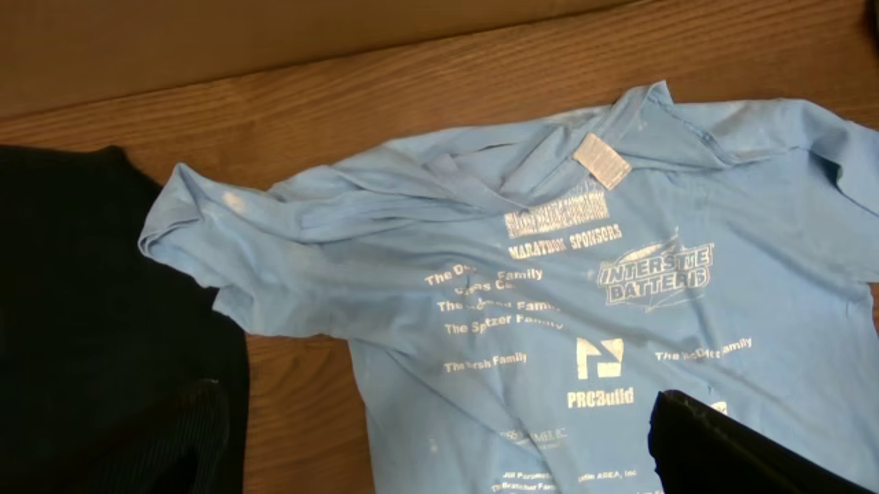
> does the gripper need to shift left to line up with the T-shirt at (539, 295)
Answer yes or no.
No
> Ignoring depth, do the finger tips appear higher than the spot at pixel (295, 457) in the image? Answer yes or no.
Yes
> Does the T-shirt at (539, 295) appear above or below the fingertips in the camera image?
Above
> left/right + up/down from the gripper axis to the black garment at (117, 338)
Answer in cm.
Left by 26.1 cm, down by 15.0 cm
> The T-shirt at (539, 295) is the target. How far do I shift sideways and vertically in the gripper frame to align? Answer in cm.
Right by 8.3 cm, down by 13.0 cm
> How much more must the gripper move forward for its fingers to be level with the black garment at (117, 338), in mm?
217 mm
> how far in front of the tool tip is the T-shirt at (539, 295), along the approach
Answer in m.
0.252 m
